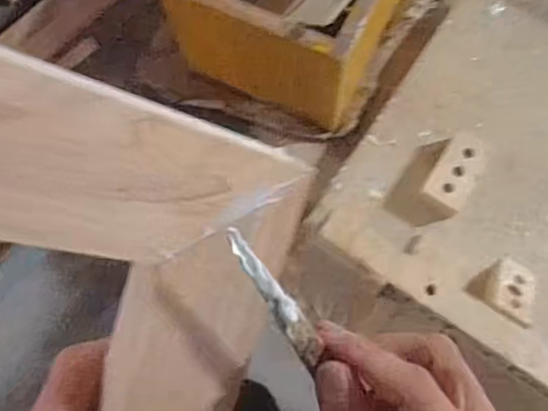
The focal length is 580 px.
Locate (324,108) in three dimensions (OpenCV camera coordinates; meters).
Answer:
(0.047, -0.092, 0.542)

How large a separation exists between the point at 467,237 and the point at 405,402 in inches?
13.88

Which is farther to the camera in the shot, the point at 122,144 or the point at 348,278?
the point at 348,278

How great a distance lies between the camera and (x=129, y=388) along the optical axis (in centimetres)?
23.9

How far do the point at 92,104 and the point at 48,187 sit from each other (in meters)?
0.030

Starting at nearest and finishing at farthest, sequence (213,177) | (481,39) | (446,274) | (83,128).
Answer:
1. (83,128)
2. (213,177)
3. (446,274)
4. (481,39)

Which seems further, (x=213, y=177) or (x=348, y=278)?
(x=348, y=278)

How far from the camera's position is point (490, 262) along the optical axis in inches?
21.53

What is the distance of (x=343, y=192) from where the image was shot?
57.3 centimetres

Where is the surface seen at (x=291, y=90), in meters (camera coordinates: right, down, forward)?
(0.017, -0.112, 0.553)

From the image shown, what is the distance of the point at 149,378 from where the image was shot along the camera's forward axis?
0.773 feet

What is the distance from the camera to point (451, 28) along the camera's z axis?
61.9 cm

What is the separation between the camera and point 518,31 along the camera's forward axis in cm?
60.8

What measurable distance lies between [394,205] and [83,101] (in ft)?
1.392

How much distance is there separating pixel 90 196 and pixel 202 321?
7.3 cm

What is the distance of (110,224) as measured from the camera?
204 mm

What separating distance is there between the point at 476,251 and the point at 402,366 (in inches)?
13.75

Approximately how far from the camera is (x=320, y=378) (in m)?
0.238

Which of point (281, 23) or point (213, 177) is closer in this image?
point (213, 177)

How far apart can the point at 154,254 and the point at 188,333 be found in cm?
3.9

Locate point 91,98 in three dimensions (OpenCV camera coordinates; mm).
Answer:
(-59, -35, 184)

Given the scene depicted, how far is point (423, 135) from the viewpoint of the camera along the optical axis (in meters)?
0.586

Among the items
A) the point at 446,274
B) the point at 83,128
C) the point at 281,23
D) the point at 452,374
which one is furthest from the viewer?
the point at 446,274
